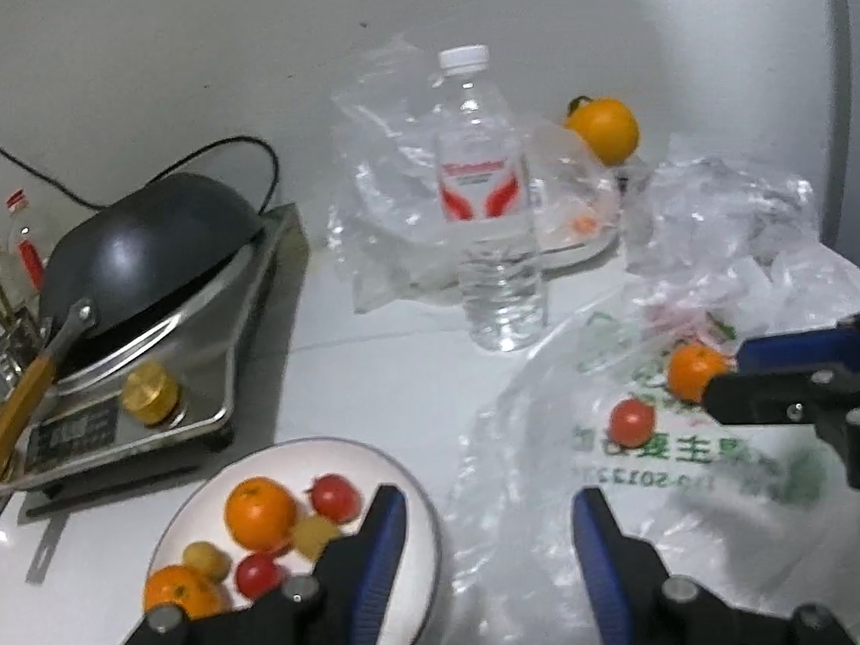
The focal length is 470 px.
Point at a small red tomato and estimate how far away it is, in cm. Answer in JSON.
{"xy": [631, 425], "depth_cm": 26.2}
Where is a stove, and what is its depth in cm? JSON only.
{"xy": [85, 453], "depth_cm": 24.8}
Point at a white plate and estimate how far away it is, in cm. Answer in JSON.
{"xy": [294, 463], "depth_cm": 27.0}
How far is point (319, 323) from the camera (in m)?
0.46
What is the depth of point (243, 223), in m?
0.44
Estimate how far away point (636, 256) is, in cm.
43.3
